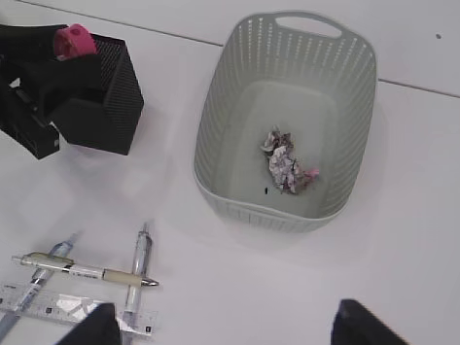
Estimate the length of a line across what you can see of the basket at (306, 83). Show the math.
Physical size ≈ 15.9 cm
Opposite edges: (206, 100), (366, 138)
Apparent size = √((366 − 206)² + (138 − 100)²) = 164 px
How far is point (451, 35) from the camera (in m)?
0.586
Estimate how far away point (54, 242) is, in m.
0.506
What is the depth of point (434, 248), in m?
0.503
